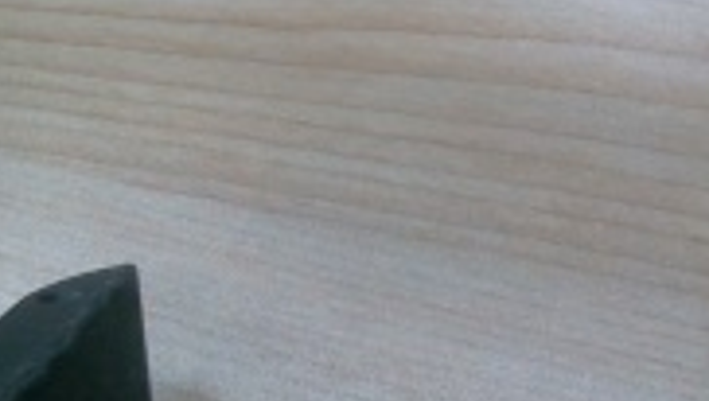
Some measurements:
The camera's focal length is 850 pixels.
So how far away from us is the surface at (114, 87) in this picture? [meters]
0.146
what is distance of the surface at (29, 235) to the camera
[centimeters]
13.2
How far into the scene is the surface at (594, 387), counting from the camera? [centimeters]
11.2
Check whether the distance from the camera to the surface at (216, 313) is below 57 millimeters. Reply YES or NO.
NO
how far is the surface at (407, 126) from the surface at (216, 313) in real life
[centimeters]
4.2
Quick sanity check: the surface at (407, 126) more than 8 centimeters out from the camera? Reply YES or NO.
YES
